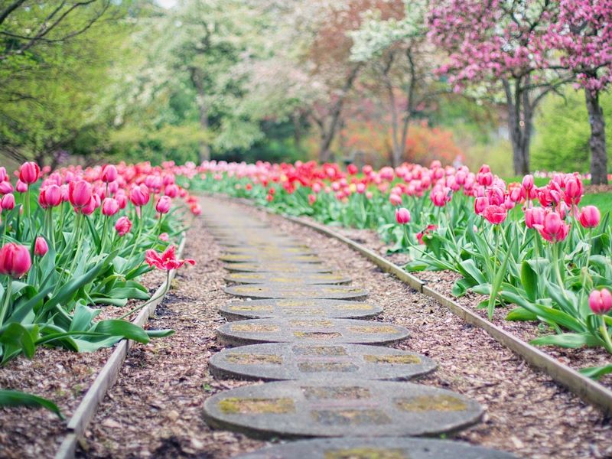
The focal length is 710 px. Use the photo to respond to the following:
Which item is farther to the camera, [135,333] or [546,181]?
[546,181]

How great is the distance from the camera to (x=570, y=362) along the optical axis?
4.06 metres

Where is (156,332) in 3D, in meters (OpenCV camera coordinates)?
(-0.88, 0.61, 4.19)

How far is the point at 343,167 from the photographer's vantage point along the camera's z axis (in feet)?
103

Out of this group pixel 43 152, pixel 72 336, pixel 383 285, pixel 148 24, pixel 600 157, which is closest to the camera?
pixel 72 336

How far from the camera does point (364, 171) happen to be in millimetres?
10734

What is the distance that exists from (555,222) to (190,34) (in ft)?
91.3

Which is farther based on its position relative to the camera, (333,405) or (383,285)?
(383,285)

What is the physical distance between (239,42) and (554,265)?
1052 inches

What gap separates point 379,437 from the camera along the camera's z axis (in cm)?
304

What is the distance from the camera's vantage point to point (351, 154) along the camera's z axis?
30.0m

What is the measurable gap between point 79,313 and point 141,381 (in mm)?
566

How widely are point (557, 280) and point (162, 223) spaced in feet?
18.8

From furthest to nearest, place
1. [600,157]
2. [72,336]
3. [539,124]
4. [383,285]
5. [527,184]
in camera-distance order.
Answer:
[539,124], [600,157], [383,285], [527,184], [72,336]

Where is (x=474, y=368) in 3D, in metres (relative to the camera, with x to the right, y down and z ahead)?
(1.03, 0.84, 4.30)

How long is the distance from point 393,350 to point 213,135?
26657 millimetres

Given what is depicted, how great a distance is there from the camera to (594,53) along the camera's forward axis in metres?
11.2

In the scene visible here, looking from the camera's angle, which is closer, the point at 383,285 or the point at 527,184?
the point at 527,184

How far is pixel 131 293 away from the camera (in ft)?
18.4

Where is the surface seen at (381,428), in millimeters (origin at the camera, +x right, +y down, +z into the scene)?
(338, 890, 3174)

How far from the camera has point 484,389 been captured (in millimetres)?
3938

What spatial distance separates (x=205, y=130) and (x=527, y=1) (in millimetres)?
19542

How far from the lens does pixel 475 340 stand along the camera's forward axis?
4.86 m
